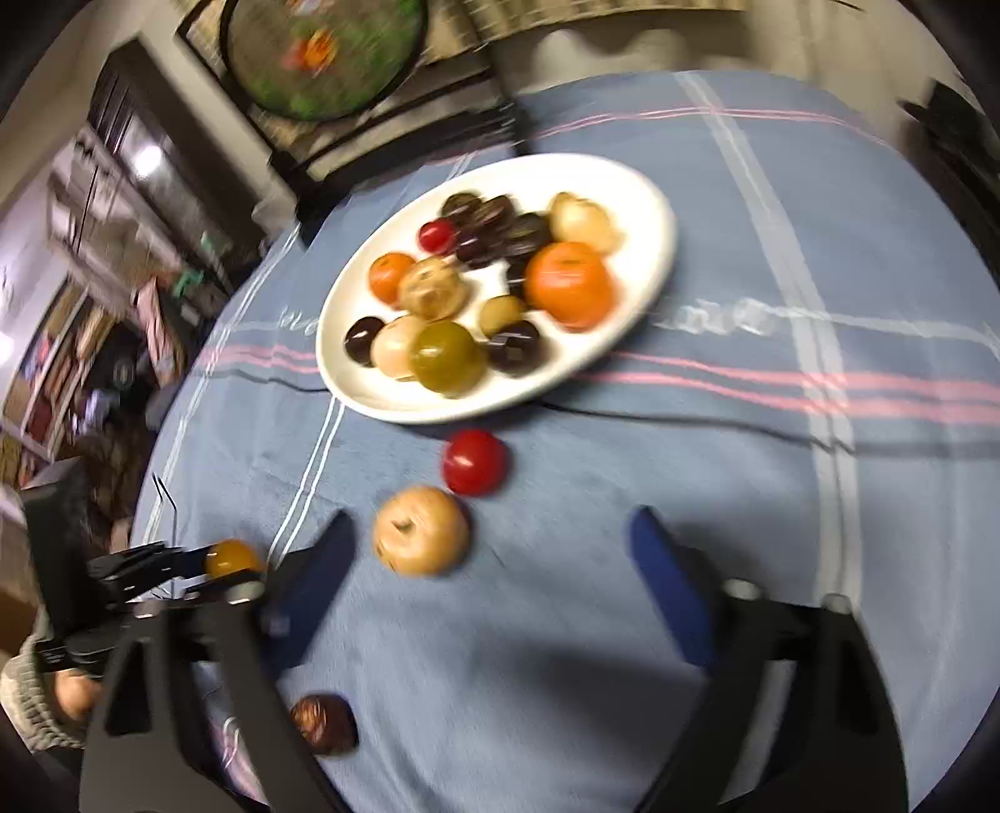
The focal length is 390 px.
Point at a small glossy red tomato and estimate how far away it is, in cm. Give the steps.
Position in the image: (475, 461)
Edges: (440, 463), (510, 463)
Span in pixels = 510 - 440 = 70 px
Physical span ~ 3.3 cm
Depth = focal length * physical span / span in pixels = 390 * 3.3 / 70 = 18.4 cm
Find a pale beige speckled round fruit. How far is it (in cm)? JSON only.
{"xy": [420, 530], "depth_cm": 16.4}
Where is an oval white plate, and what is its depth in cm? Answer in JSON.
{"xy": [650, 207], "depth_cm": 19.9}
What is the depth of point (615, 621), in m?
0.133
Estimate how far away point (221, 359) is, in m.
0.404
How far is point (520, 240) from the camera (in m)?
0.232
